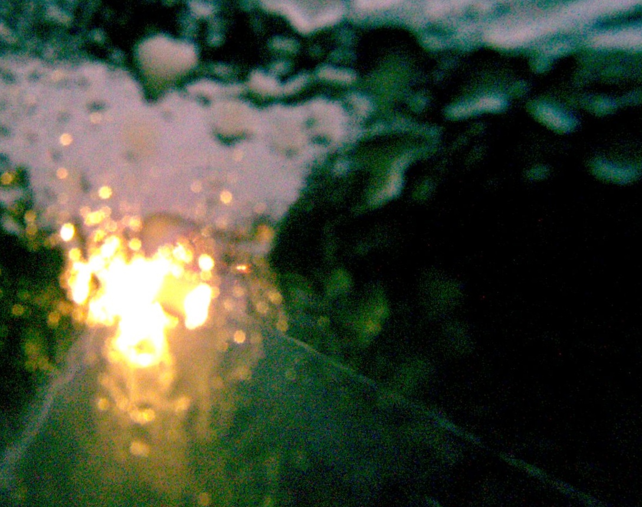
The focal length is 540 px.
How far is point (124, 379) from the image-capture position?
7.14m

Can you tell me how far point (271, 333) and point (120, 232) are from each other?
870 cm

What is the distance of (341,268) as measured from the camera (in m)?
38.2

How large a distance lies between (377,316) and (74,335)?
754 centimetres

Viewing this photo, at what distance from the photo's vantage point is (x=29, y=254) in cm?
2952

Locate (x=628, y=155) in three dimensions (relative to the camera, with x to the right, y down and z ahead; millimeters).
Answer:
(9635, -3178, 21880)

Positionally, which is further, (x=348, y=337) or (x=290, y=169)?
(x=290, y=169)

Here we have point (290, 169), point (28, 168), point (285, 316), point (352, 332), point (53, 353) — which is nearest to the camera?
point (53, 353)

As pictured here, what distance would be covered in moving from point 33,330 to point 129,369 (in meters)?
6.02

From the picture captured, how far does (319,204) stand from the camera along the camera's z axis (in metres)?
45.5

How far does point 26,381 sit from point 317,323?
7252 millimetres

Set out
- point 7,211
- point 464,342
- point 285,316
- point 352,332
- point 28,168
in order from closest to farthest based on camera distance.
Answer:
point 464,342 < point 352,332 < point 285,316 < point 7,211 < point 28,168

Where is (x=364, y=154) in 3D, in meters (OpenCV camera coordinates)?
(2.52, -6.33, 37.48)

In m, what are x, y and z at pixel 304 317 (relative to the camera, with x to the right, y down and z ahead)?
(-0.47, 1.65, 14.24)

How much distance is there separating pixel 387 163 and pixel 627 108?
71.9ft

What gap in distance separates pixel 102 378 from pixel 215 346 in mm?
2895

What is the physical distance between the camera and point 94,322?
1438 centimetres

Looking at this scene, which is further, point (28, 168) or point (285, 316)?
point (28, 168)

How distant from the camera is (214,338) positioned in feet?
34.8

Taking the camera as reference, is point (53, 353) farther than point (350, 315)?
No

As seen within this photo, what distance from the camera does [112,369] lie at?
776 centimetres

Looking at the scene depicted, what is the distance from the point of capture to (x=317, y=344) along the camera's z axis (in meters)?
10.1

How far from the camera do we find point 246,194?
2810mm
